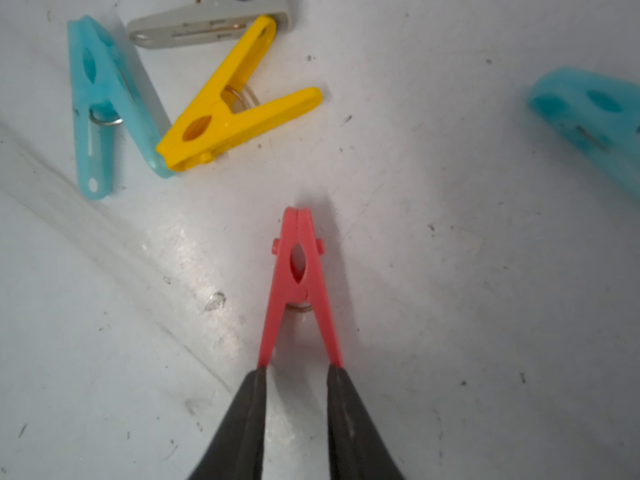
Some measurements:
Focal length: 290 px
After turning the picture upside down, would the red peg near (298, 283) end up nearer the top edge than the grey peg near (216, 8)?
yes

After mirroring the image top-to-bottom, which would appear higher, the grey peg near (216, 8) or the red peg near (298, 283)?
the red peg

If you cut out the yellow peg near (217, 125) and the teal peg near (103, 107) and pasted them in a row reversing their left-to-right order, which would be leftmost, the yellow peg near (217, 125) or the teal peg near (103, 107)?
the yellow peg

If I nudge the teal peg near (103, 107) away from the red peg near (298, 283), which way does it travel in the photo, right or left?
left

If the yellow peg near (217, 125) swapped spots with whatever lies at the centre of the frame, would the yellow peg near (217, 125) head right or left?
right

